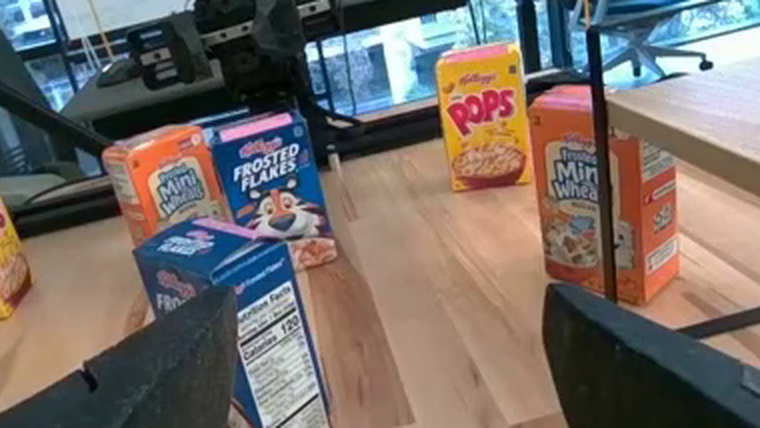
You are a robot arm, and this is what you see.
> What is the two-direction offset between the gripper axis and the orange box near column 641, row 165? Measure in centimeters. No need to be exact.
right: 16 cm, then down: 5 cm
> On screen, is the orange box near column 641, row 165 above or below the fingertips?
above
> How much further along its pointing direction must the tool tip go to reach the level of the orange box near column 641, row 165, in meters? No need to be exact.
about 0.24 m
